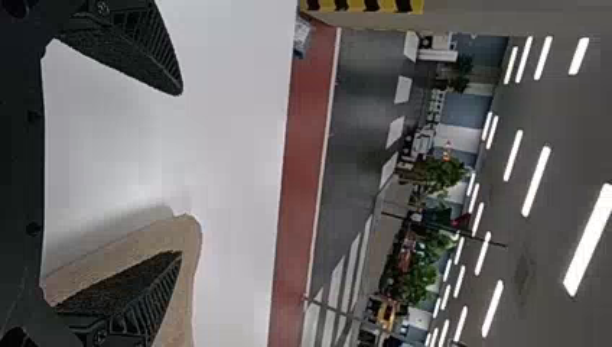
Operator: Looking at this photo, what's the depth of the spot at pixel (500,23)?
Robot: About 6.1 feet.
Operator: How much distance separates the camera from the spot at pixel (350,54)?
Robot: About 10.6 feet.
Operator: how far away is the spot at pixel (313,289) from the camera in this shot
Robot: About 12.8 feet.
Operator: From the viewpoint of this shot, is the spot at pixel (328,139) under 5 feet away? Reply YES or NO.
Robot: NO.
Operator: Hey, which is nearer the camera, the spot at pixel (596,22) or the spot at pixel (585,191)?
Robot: The spot at pixel (596,22).
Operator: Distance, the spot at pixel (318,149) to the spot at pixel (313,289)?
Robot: About 6.2 feet.
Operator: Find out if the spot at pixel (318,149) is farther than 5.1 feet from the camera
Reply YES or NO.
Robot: YES.
